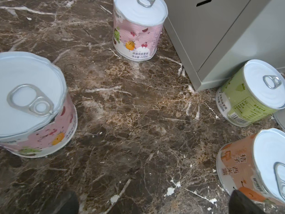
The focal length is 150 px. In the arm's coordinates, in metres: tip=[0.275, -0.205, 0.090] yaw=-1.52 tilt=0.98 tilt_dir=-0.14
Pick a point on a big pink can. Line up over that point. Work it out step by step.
Big pink can: pixel (6, 102)
Spot straight below the gripper: (130, 201)
Offset right in the image ≈ -0.108 m
Offset up in the image ≈ 0.064 m
Image right, in the arm's axes = (cos(yaw), sin(yaw)) = (cos(-1.52), sin(-1.52)) = (0.051, -0.999)
Image up, in the arm's axes = (-sin(yaw), cos(yaw)) = (0.999, 0.051)
Move = offset right × image right + offset up × image up = -0.108 × (0.051, -0.999) + 0.064 × (0.999, 0.051) = (0.058, 0.111) m
New position = tip + move = (0.275, -0.205) + (0.058, 0.111) = (0.333, -0.094) m
Distance to move = √(0.058² + 0.111²) = 0.125 m
Lined up before the move (within 0.02 m)? 0.125 ≥ 0.02, so no
